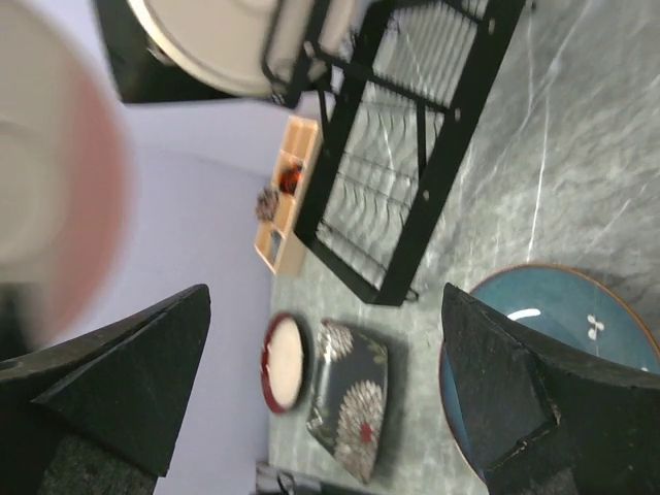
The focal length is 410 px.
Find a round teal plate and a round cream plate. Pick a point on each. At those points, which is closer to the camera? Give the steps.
Round teal plate: at (558, 301), depth ≈ 35.2 cm
Round cream plate: at (63, 164), depth ≈ 22.5 cm
Compare the depths: 22.5 < 35.2
Closer: round cream plate
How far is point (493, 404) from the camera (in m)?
0.096
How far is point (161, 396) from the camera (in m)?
0.109
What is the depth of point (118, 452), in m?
0.089
